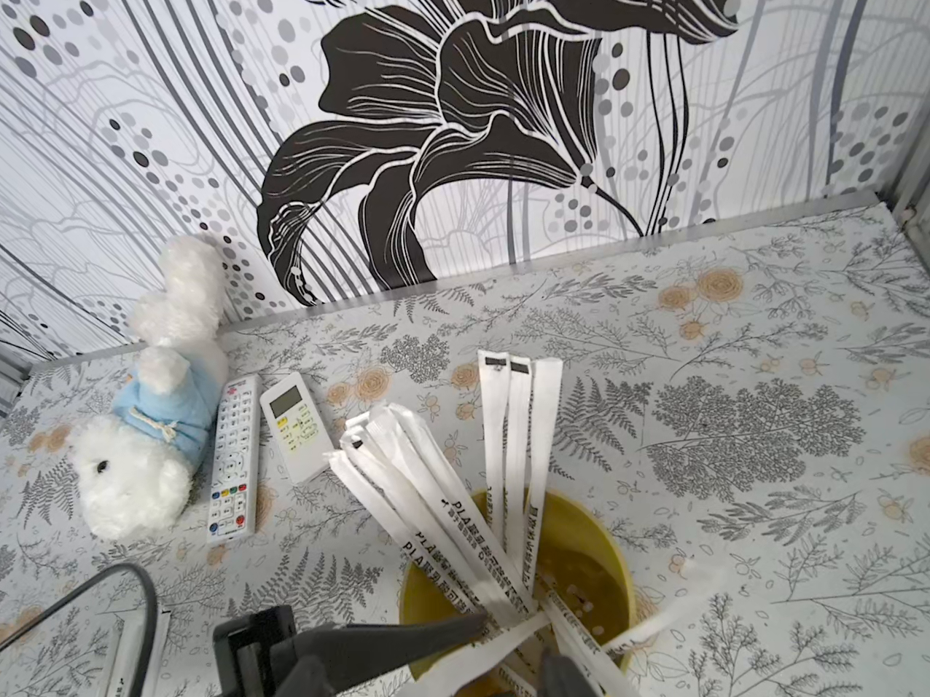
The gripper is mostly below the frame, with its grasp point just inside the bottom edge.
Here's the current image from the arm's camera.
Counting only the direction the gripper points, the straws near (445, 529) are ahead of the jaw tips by 141 mm.
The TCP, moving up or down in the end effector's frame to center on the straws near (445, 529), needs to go 82 mm down.
